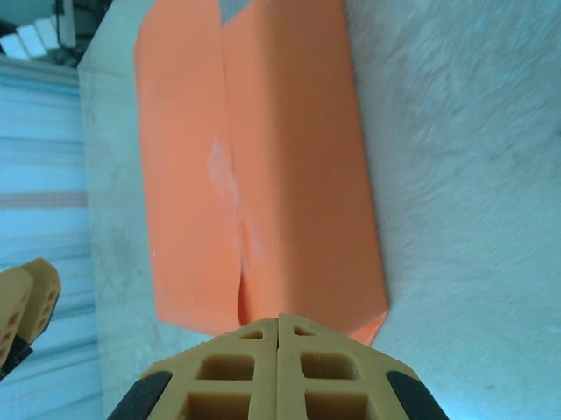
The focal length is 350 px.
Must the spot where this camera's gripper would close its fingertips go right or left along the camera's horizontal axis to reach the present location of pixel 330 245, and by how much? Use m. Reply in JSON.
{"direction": "right", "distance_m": 0.023}

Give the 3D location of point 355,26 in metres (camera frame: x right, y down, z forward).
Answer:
(0.043, -0.101, 0.192)

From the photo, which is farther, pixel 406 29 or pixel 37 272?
pixel 37 272

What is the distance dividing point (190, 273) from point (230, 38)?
4.86 inches

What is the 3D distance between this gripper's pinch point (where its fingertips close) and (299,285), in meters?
0.053

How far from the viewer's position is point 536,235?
13.4cm

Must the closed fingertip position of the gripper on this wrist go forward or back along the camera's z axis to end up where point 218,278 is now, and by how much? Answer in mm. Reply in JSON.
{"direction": "forward", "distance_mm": 75}

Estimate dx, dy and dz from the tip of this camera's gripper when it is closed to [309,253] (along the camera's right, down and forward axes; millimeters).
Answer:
(13, -14, 58)

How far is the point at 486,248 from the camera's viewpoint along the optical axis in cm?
14.7

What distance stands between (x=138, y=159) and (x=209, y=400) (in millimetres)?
447

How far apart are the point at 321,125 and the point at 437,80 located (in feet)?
0.189

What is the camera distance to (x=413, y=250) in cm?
17.3

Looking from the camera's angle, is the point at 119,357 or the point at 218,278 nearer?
the point at 218,278

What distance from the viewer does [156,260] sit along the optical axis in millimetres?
233

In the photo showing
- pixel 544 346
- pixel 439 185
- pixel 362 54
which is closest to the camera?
pixel 544 346

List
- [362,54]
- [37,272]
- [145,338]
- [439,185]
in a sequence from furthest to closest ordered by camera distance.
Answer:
[145,338] > [37,272] > [362,54] > [439,185]

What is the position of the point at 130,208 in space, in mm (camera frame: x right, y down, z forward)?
(-213, 1, 495)

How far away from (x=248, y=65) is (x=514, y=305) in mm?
151

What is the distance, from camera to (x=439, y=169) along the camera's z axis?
16.1cm

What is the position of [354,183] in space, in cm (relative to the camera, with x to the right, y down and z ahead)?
(3.9, -1.3, 17.7)

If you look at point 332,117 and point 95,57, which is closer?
point 332,117

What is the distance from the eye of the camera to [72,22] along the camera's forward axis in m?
2.449

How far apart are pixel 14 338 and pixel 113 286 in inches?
13.91

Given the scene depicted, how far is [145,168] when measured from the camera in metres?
0.241

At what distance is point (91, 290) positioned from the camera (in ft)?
2.311

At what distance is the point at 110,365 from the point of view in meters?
0.623
